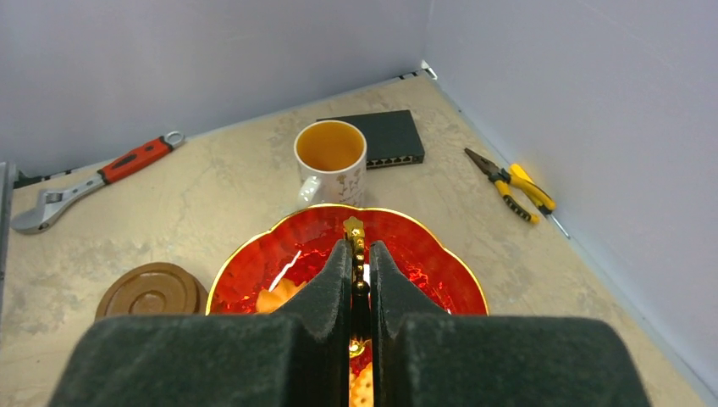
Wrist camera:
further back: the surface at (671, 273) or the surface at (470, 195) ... The surface at (470, 195)
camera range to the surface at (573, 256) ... 50 centimeters
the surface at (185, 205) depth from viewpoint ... 53 centimeters
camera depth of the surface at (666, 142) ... 39 centimeters
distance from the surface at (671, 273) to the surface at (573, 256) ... 11 centimeters
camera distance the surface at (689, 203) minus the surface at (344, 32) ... -25 centimeters
